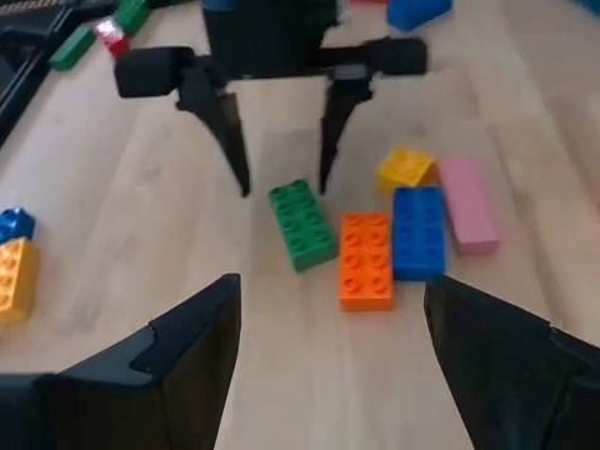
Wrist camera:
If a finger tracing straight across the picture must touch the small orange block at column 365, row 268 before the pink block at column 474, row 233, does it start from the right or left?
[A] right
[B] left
B
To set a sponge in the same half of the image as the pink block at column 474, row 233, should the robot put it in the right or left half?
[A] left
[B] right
B
